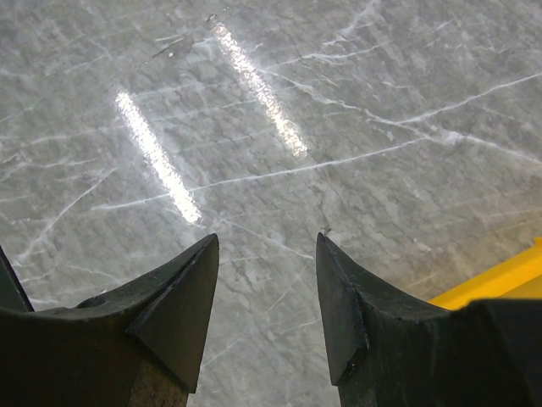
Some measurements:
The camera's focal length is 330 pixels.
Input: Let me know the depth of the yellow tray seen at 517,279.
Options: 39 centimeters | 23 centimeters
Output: 23 centimeters
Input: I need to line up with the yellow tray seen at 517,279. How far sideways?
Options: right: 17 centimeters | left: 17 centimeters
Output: right: 17 centimeters
